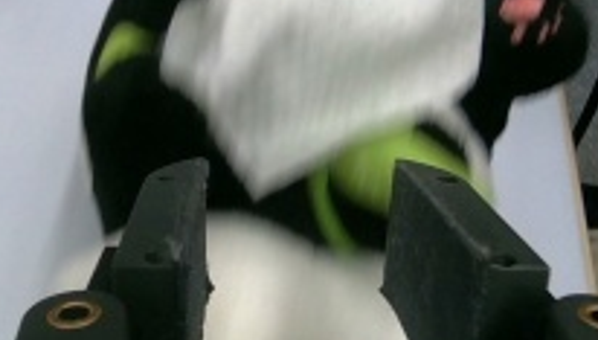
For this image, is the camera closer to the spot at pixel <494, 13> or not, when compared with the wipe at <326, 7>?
no

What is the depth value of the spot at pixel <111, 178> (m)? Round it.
0.18

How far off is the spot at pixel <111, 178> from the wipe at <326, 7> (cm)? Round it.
8

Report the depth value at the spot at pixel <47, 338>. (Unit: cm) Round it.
6

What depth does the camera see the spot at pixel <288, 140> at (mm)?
141

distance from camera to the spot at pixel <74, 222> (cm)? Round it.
27

